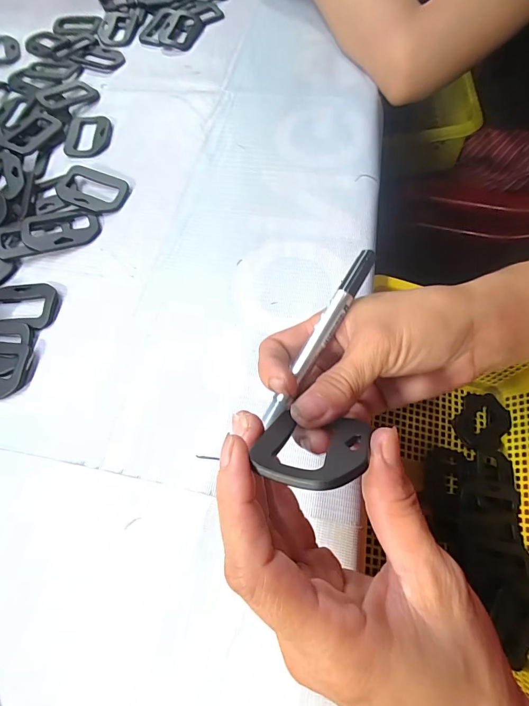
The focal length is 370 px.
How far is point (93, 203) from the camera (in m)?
0.327
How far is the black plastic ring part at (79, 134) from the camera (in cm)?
37.3
